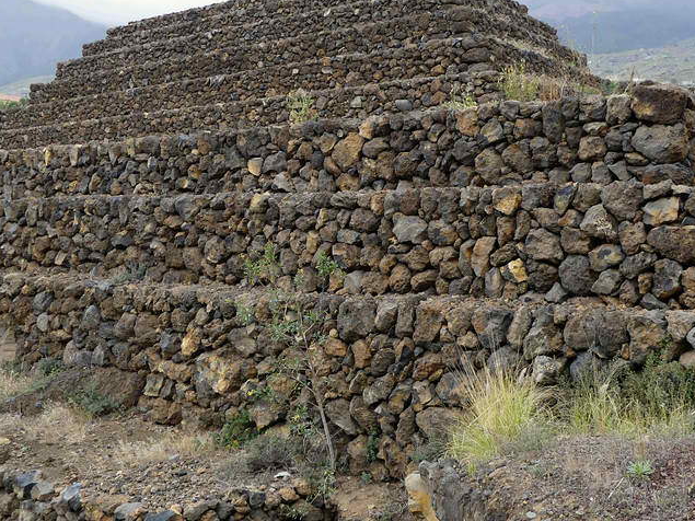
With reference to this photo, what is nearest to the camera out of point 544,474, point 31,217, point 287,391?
point 544,474

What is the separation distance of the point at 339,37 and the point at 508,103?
22.3ft

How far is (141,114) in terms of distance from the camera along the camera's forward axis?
13869 mm

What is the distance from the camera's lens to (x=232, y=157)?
25.9ft

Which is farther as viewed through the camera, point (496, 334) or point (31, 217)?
point (31, 217)

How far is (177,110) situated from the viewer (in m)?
13.3

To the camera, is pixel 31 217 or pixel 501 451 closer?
pixel 501 451

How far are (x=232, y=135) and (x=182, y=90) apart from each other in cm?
654

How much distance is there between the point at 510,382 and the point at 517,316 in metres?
0.55

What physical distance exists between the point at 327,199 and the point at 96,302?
9.57ft

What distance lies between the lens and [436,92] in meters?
10.3

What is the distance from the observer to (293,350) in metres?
6.38

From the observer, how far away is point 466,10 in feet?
37.1

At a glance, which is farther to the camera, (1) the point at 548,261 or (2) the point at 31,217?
(2) the point at 31,217

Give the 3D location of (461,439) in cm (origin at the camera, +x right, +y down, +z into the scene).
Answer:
(72, 114, 503)

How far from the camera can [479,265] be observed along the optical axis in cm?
580

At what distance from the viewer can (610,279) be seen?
5187mm

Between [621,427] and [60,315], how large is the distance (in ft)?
20.1

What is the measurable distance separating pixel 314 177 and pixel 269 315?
1392mm

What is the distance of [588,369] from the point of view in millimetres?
5000

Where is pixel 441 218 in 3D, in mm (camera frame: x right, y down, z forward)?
(719, -321, 6072)

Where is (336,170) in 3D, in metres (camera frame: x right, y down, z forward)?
(-0.10, -0.80, 7.06)

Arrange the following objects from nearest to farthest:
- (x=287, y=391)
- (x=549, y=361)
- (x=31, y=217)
(x=549, y=361) → (x=287, y=391) → (x=31, y=217)
